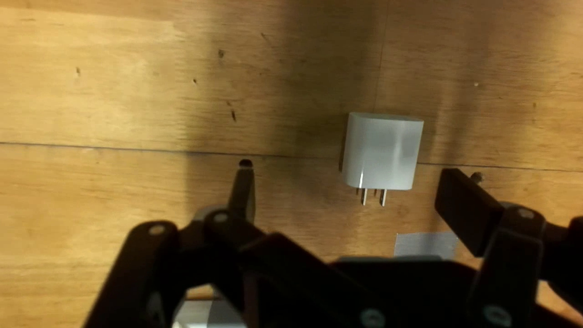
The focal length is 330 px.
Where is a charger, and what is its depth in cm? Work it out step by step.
Location: (382, 152)
Endpoints: (373, 189), (386, 114)
Size in the image = √((386 − 373)² + (189 − 114)²) = 76 px
Actual size ≈ 4.6 cm
Distance = focal length × actual size ÷ size in the image = 330 × 4.6 ÷ 76 = 20.0 cm
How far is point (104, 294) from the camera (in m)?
0.080
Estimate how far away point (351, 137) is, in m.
0.205
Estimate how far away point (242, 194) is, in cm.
13.3
